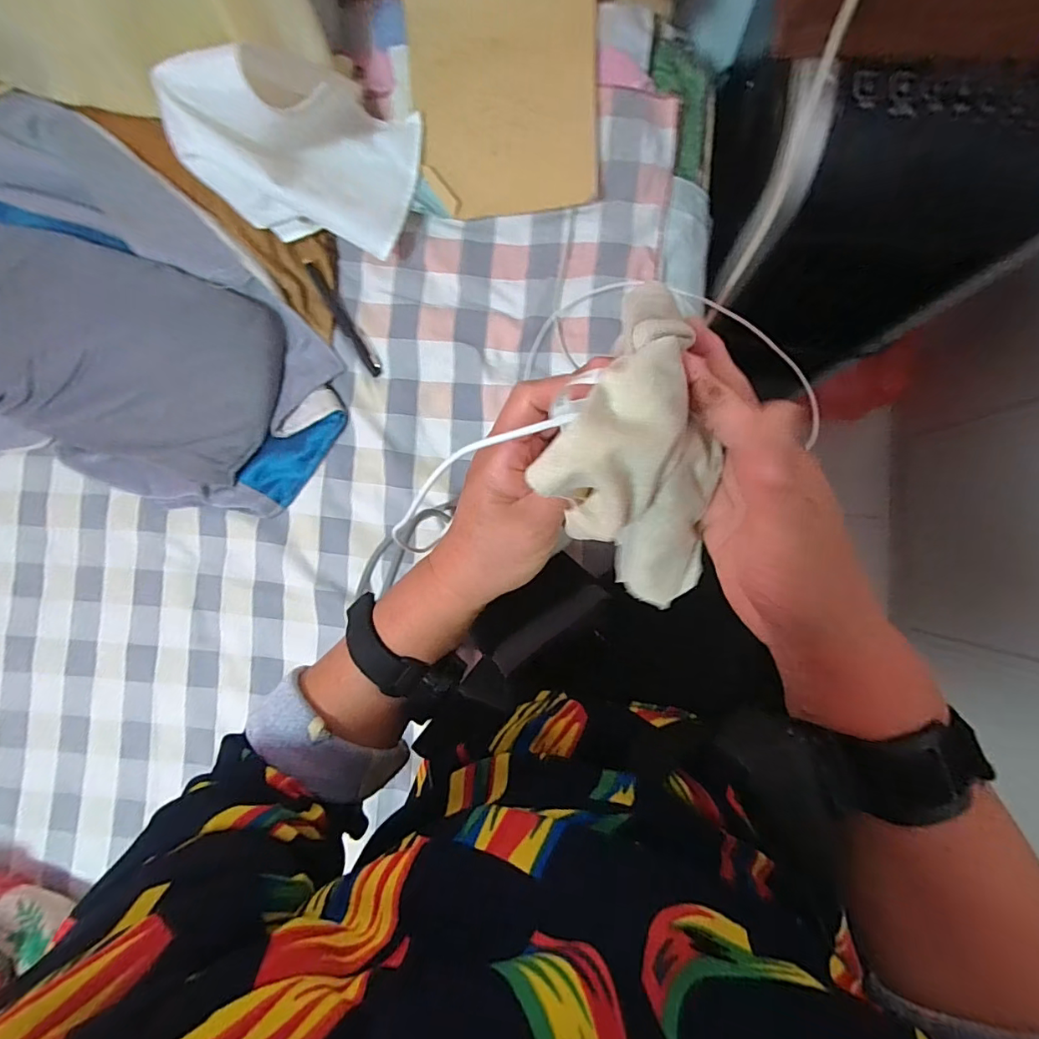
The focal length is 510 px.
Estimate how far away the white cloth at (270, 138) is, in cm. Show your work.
Edges: (150, 81), (418, 179)
Actual span parallel to the image plane ≈ 26.2 cm
Apparent span = √((418 - 150)² + (179 - 81)²) = 285 px
Depth = focal length × actual span / apparent span = 510 × 26.2 / 285 = 46.9 cm
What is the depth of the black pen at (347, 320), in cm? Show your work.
Edges: (309, 262), (377, 377)
Actual span parallel to the image plane ≈ 14.2 cm
Apparent span = √((377 - 309)² + (377 - 262)²) = 134 px
Depth = focal length × actual span / apparent span = 510 × 14.2 / 134 = 54.0 cm
